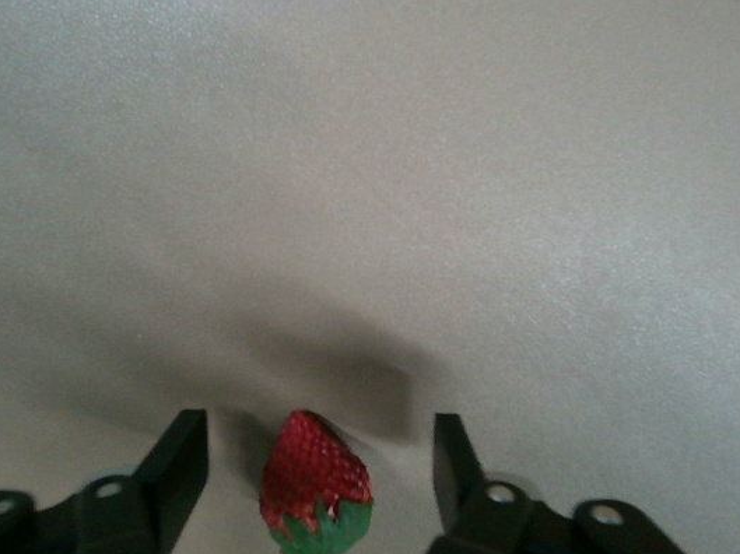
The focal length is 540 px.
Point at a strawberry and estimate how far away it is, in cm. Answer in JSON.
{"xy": [316, 502], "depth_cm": 13.9}
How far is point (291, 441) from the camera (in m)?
0.15
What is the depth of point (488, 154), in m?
0.15
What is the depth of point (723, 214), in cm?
15.4
